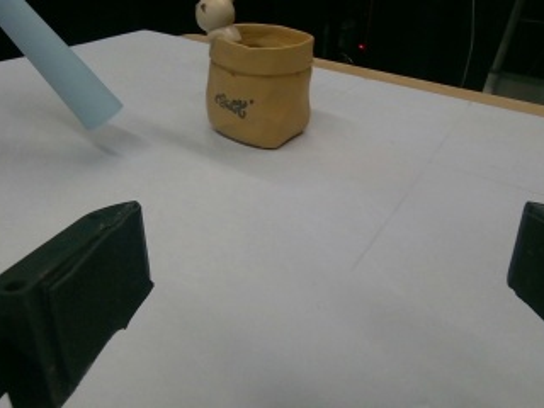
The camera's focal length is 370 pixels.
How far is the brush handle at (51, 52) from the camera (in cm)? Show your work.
Real span ≈ 2.4 cm
Opposite edges: (36, 67), (63, 42)
Span in the image = √((63 − 36)² + (67 − 42)²) = 37 px
Distance from the camera = focal length × real span ÷ span in the image = 370 × 2.4 ÷ 37 = 24.0 cm
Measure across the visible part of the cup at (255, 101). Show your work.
Real span ≈ 10.1 cm
Opposite edges: (255, 24), (255, 147)
Span in the image = 147 − 24 = 123 px
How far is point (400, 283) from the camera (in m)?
0.18
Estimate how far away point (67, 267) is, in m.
0.06
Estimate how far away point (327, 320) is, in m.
0.17
